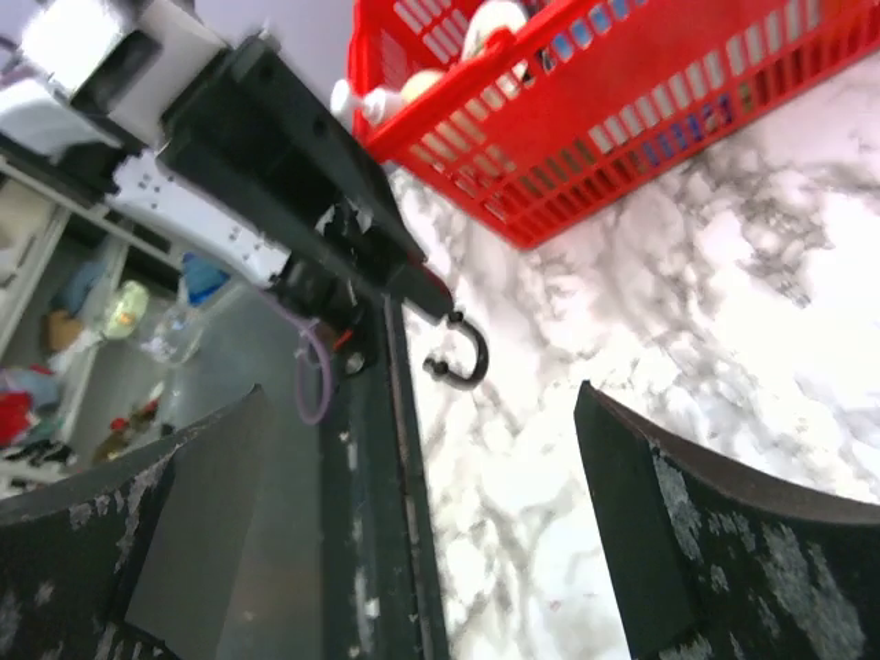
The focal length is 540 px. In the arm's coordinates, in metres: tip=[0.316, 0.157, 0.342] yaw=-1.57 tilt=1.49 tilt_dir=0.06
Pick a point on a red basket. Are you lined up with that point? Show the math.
Red basket: pixel (649, 81)
Where the gripper would land if lowered straight down: (725, 573)
Offset right in the image: about 0.073 m (measured in the arm's xy plane; from this camera angle, the point appears left of the landing spot)
Offset up in the image: about 0.356 m
Image right, in the arm's axes = (cos(yaw), sin(yaw)) = (cos(-1.57), sin(-1.57)) = (0.001, -1.000)
Image up, in the arm's axes = (-sin(yaw), cos(yaw)) = (1.000, 0.001)
Move = offset right * image right + offset up * image up = 0.073 * (0.001, -1.000) + 0.356 * (1.000, 0.001) = (0.356, -0.073) m
New position = tip + move = (0.316, 0.157) + (0.356, -0.073) = (0.672, 0.084) m
Length of the move = sqrt(0.356^2 + (-0.073)^2) = 0.363 m
Lined up (within 0.02 m)? 0.363 >= 0.02, so no
